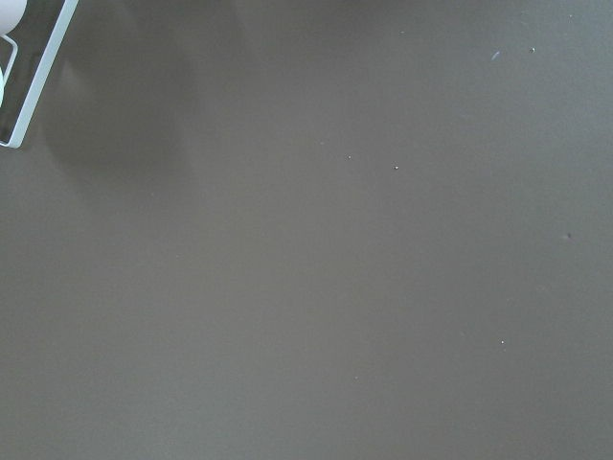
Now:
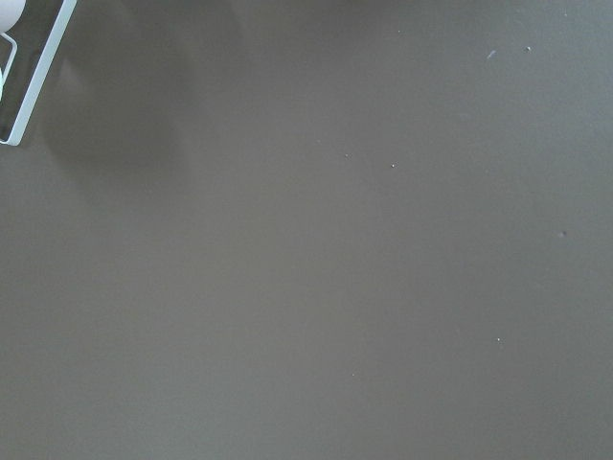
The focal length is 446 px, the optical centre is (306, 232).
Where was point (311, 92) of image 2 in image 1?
[314, 94]
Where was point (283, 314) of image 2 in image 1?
[286, 317]
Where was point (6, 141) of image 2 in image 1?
[7, 143]
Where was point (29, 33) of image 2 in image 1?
[29, 34]
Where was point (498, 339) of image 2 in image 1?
[502, 342]
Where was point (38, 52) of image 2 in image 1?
[39, 53]
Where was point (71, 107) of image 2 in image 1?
[72, 109]
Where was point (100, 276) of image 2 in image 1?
[101, 279]
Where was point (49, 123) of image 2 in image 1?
[50, 125]
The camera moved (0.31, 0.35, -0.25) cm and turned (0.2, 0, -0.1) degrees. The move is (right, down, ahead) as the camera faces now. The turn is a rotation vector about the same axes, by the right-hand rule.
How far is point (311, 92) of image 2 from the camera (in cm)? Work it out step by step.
Match in image 1: (314, 94)
Lens distortion: small
Without the rotation = (314, 94) rotated by (-0.2, 0, 0.1) degrees = (314, 96)
Disparity in y = 96 - 92 = 4 px, too small to triangulate
Estimated depth ~ 38.7 cm
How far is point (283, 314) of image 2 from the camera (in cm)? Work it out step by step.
Match in image 1: (286, 317)
Lens distortion: small
Without the rotation = (286, 317) rotated by (-0.2, 0, 0.1) degrees = (286, 319)
Disparity in y = 319 - 314 = 5 px, too small to triangulate
Estimated depth ~ 39.8 cm
